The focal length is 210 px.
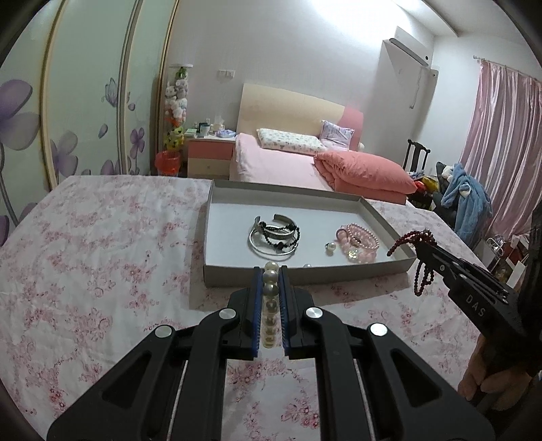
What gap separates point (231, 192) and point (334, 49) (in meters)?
2.482

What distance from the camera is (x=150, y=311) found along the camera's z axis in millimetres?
174

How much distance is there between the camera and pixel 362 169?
4.122ft

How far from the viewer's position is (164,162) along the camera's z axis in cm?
173.7

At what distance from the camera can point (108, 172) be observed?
42.62 inches

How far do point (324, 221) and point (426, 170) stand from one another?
9.886 feet

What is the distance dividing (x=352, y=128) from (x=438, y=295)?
2456 millimetres

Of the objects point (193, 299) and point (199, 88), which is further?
point (199, 88)

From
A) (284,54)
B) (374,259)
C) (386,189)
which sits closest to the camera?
(374,259)

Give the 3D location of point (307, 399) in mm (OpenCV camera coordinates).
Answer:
(33, 157, 132)

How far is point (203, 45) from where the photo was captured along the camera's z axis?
1.504 metres

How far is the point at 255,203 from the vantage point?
1.267ft

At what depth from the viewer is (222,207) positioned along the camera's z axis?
358 millimetres

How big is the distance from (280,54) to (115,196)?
2252 millimetres

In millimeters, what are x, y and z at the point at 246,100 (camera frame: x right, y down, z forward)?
(-247, -1238, 1906)

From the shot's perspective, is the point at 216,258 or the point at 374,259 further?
the point at 374,259

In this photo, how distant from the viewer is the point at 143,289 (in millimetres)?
192

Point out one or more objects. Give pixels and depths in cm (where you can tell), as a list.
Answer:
- pink floral cloth [102,257]: 20.6 cm
- coral quilt [362,170]: 125.6 cm
- loose pearl [330,247]: 31.3 cm
- grey tray [305,273]: 23.3 cm
- white pearl bracelet [270,291]
